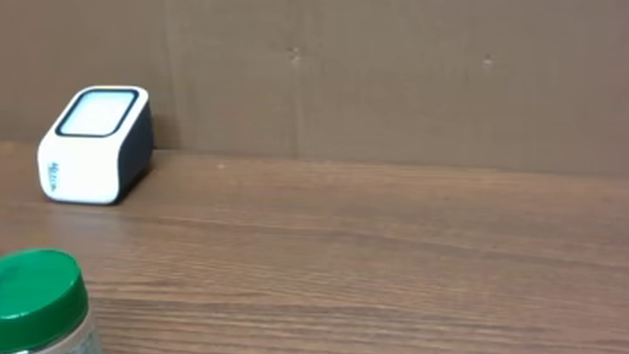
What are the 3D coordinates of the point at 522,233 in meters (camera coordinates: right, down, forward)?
(0.174, 0.048, 0.497)

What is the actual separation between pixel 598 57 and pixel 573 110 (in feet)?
0.17

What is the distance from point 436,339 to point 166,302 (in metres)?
0.19

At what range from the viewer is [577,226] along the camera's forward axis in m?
0.51

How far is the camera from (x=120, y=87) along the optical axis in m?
0.61

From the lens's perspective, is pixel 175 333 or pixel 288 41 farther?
pixel 288 41

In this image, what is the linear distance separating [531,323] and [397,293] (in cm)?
9.1

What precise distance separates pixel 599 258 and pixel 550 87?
18.4 cm

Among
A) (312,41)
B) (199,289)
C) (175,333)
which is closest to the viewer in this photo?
(175,333)

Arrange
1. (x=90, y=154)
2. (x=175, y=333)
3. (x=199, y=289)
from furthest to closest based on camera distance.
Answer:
1. (x=90, y=154)
2. (x=199, y=289)
3. (x=175, y=333)

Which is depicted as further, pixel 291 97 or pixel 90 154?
pixel 291 97

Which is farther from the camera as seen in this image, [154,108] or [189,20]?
[154,108]

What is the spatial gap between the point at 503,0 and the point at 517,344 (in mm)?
324

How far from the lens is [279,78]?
0.62m

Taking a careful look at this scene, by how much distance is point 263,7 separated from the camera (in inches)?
23.56

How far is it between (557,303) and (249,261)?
9.01 inches

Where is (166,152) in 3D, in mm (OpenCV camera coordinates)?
(-179, -30, 679)

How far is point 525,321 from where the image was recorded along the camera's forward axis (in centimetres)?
39.3

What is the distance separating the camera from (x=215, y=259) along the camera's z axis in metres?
0.47

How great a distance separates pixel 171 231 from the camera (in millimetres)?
510

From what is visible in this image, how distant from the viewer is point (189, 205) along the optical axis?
556 millimetres

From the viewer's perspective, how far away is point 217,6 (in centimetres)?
60.8

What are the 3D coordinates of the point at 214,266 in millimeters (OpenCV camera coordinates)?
(-82, 73, 457)
